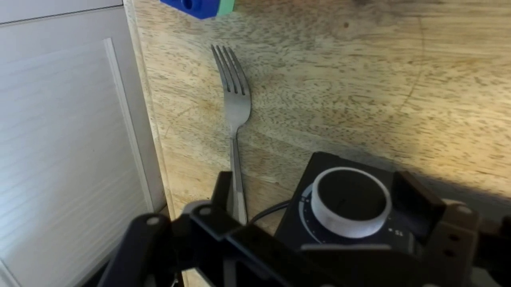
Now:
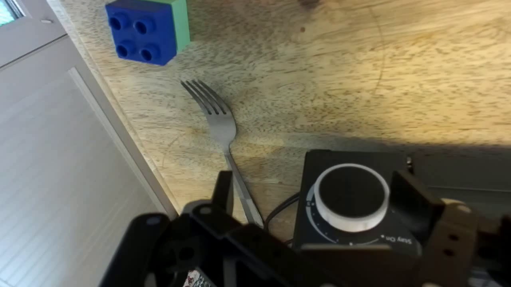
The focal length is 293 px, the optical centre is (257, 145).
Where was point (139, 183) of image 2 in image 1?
[134, 166]
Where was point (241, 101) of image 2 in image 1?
[263, 85]
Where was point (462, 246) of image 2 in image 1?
on the gripper
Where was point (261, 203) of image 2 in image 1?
[251, 200]
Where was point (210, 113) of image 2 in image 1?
[229, 90]
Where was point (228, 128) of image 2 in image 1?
[242, 110]
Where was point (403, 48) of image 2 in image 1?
[441, 68]
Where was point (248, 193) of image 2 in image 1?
[241, 186]
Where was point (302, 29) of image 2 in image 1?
[346, 25]
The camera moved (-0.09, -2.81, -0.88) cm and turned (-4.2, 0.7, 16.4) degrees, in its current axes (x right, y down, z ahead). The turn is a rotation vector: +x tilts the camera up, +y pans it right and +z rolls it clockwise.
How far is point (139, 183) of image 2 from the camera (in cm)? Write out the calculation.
Match in image 1: (134, 166)
Lens distortion: small
Corrected for the turn = (134, 166) rotated by (4.2, -0.7, -16.4) degrees = (139, 179)
Parallax in y = 179 - 183 = -4 px, too small to triangulate
Depth ≈ 180.3 cm
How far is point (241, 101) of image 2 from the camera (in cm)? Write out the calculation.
Match in image 1: (263, 85)
Lens distortion: small
Corrected for the turn = (263, 85) rotated by (4.2, -0.7, -16.4) degrees = (239, 64)
Parallax in y = 64 - 101 = -37 px
Pixels from centre = 64 - 145 = -81 px
Depth = (focal length · move down - pixels from centre · move ahead) / parallax = (293 · (-2.81) - (-81) · (-0.88)) / (-37) = (-823.33 - 71.28) / (-37) = -894.61 / (-37) = 24.2 cm
